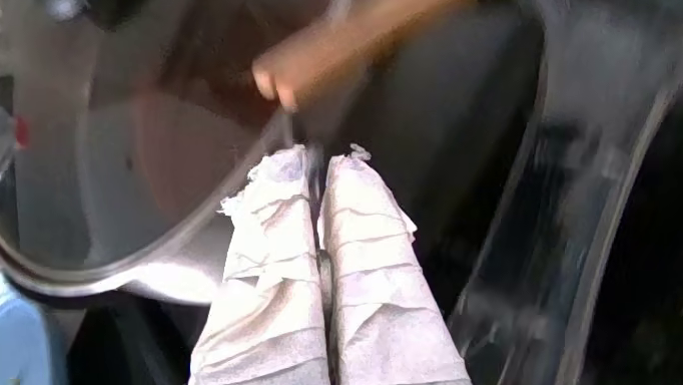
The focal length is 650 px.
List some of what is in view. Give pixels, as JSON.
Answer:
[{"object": "glass lid", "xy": [165, 64]}]

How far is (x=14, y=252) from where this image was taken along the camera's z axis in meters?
0.27

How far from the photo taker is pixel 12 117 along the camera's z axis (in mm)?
292

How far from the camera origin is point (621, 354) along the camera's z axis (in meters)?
0.25

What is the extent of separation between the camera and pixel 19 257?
26.2cm

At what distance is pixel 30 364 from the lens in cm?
43.2

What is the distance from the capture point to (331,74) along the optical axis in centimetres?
17.4
